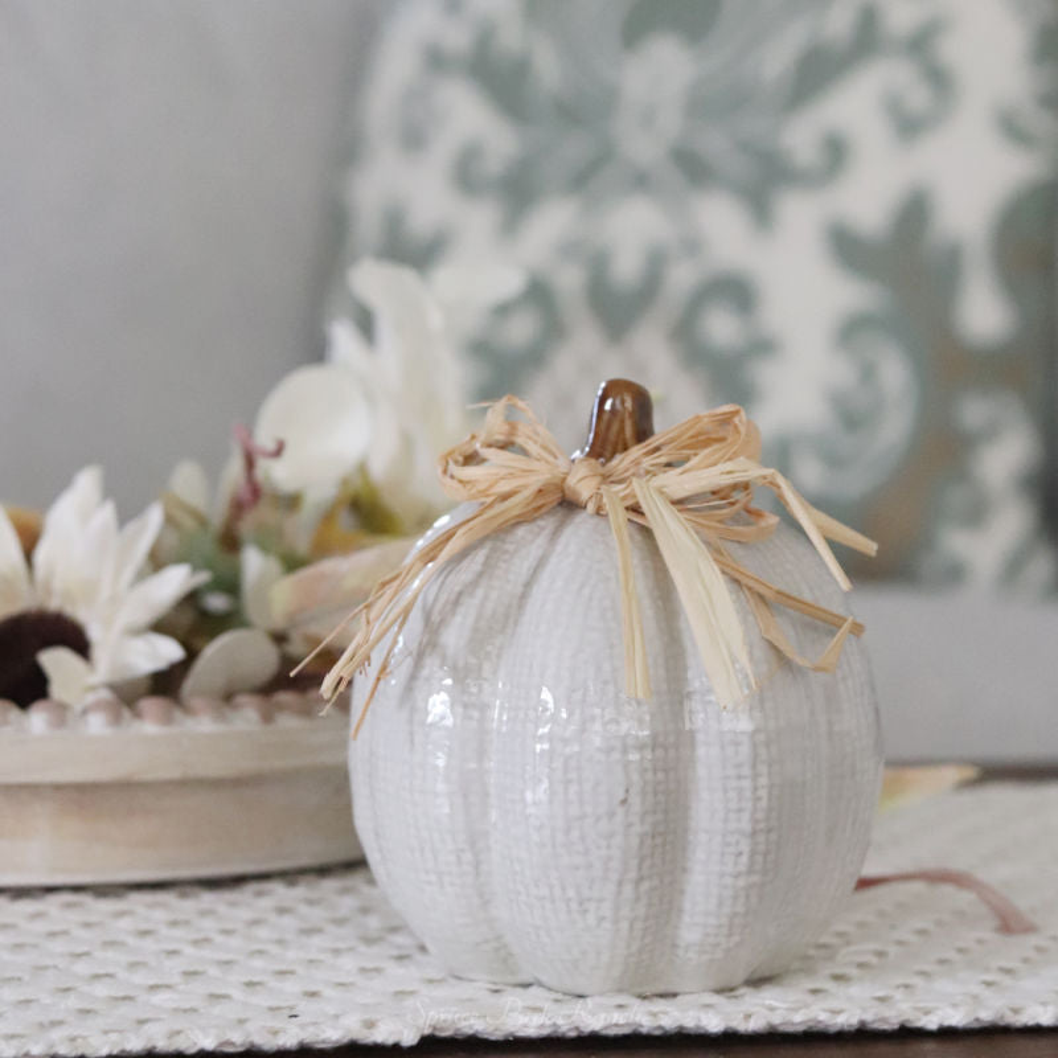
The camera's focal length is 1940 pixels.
Q: What's the minimum gripper opening that fits around the white ceramic pumpkin?
A: about 0.125 metres
Q: how long is the thing, the flower petal at <65, 532>
A: about 0.042 metres
Q: What's the minimum gripper opening that fits around the brown glazed pumpkin stem?
A: about 0.015 metres
